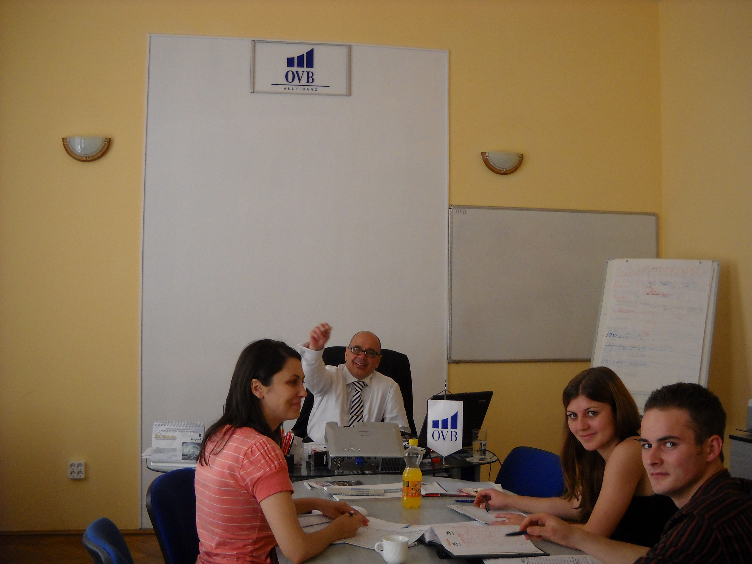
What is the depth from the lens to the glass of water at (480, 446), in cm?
375.0
